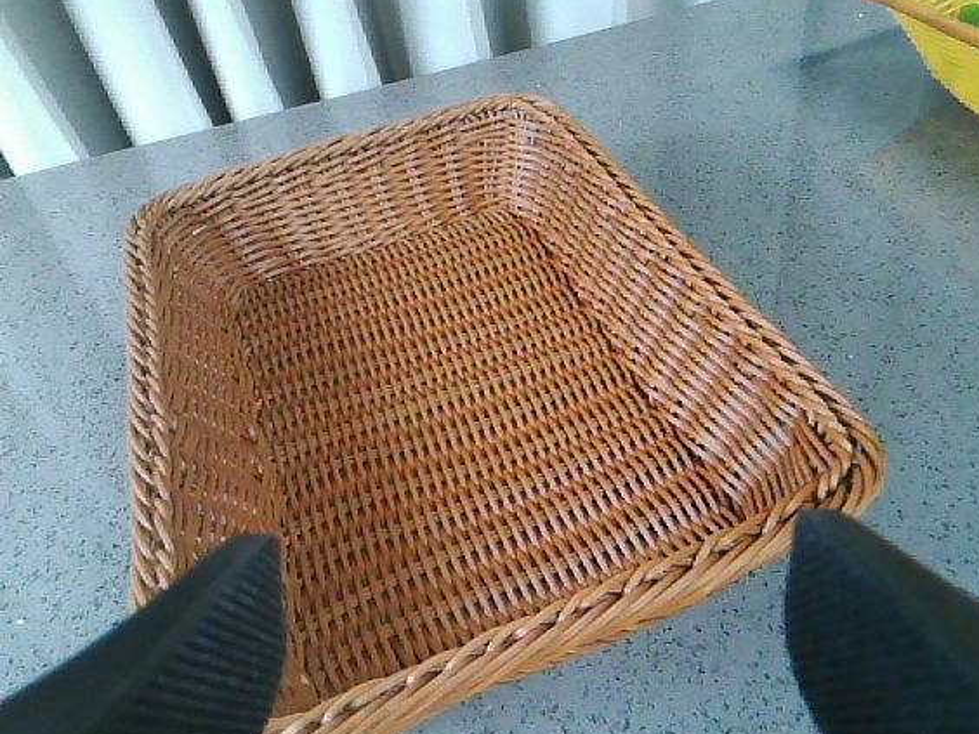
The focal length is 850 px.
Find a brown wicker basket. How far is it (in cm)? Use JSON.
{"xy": [434, 354], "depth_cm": 41.9}
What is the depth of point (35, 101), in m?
0.61
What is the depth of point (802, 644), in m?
0.10
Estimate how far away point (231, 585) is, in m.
0.09
